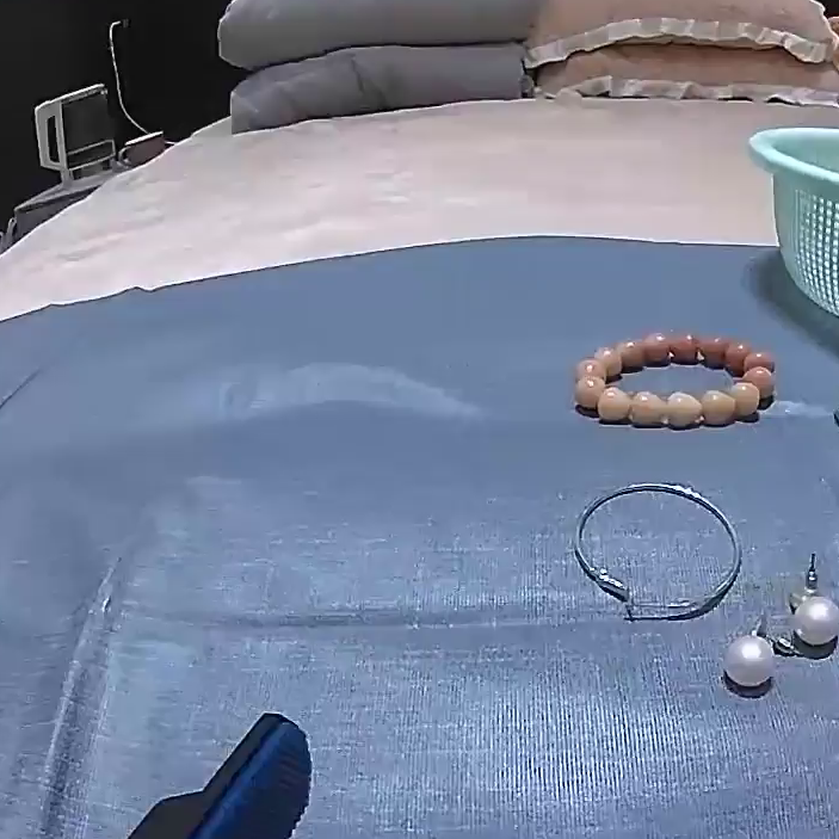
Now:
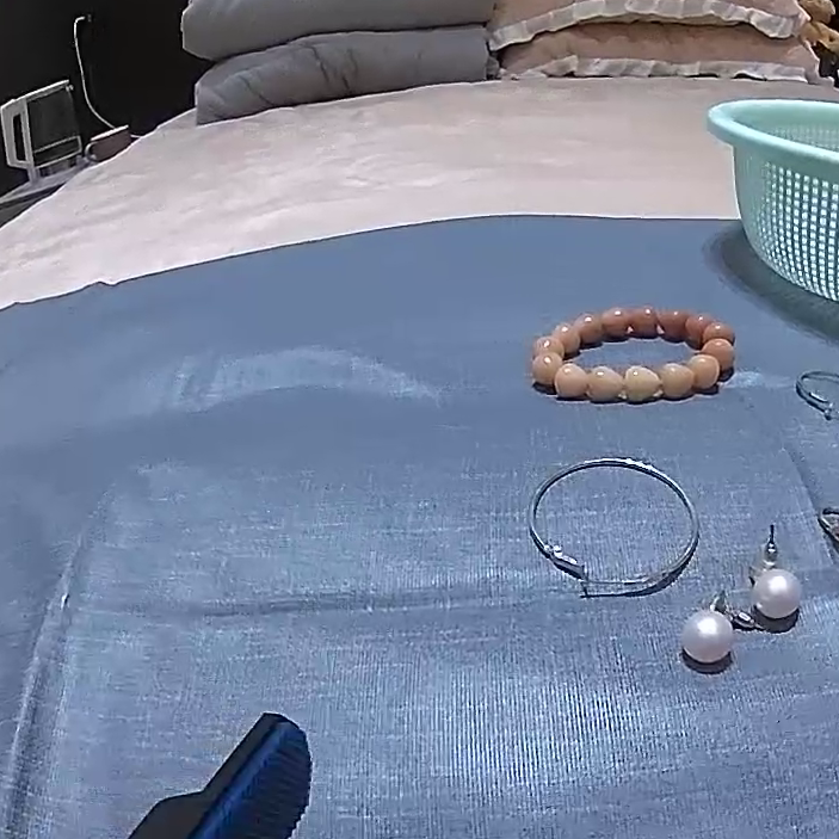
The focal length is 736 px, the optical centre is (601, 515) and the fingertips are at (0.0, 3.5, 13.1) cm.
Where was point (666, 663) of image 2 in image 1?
[708, 686]
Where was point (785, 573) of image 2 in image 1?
[825, 600]
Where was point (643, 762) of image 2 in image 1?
[685, 782]
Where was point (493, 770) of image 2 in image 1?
[538, 787]
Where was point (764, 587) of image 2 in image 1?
[804, 614]
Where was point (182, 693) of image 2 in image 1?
[226, 703]
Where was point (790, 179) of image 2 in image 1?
[830, 209]
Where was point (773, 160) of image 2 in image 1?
[813, 190]
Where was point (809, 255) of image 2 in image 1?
out of view
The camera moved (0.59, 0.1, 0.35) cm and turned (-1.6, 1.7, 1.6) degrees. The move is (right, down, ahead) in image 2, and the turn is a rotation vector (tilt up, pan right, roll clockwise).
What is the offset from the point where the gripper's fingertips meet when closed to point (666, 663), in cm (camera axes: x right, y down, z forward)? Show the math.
Match in image 1: (708, 686)
Lens distortion: small
With the camera's turn undone = (708, 686) rotated by (1.6, -1.7, -1.6) degrees = (690, 661)
Shift in x = 690 - 666 = 24 px
Pixels from centre = 690 - 601 = 89 px
Depth = (focal length * move right - pixels from centre * move ahead) / shift = (736 * 0.59 - 89 * 0.35) / 24 = (434.24 - 31.15) / 24 = 403.09 / 24 = 16.8 cm
Right of the camera = (x - centre x) * depth / focal length = (666 - 601) * 16.8 / 736 = 1.5 cm
Down from the camera = (y - centre y) * depth / focal length = (663 - 515) * 16.8 / 736 = 3.4 cm
Offset = (right, down, depth) - fingertips = (1.5, 3.4, 16.8) - (0.0, 3.5, 13.1) = (1.5, -0.1, 3.7) cm
Is that point where the fingertips would close? no
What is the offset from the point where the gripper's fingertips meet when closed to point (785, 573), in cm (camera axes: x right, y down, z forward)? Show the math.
Match in image 1: (825, 600)
Lens distortion: too large to triangulate
Depth by eye ≈ 17.2 cm
Right of the camera = (x - centre x) * depth / focal length = (785 - 601) * 17.2 / 736 = 4.3 cm
Down from the camera = (y - centre y) * depth / focal length = (573 - 515) * 17.2 / 736 = 1.4 cm
Offset = (right, down, depth) - fingertips = (4.3, 1.4, 17.2) - (0.0, 3.5, 13.1) = (4.3, -2.1, 4.1) cm
Is that point where the fingertips would close? no
